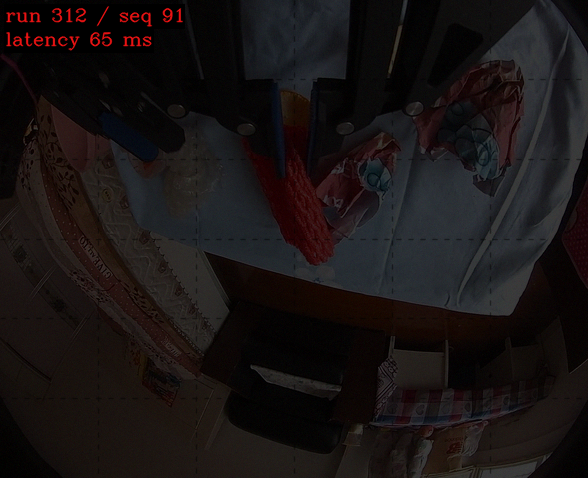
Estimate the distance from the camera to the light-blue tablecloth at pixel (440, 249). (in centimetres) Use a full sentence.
Along the camera's viewing axis, the light-blue tablecloth at pixel (440, 249) is 16.9 cm out.

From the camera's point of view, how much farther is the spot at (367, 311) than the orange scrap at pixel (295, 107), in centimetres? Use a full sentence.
The distance from the camera to the spot at (367, 311) exceeds that to the orange scrap at pixel (295, 107) by 90.9 cm.

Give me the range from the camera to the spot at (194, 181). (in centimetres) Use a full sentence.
The distance between the lens and the spot at (194, 181) is 17.6 cm.

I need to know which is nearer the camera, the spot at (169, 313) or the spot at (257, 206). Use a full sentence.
From the camera's viewpoint, the closer of the spot at (169, 313) and the spot at (257, 206) is the spot at (257, 206).

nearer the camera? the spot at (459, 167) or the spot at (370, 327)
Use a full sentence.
In the depth comparison of the spot at (459, 167) and the spot at (370, 327), the closer one is the spot at (459, 167).

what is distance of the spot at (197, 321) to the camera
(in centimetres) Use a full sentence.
The estimated depth of the spot at (197, 321) from the camera is 101.9 cm.

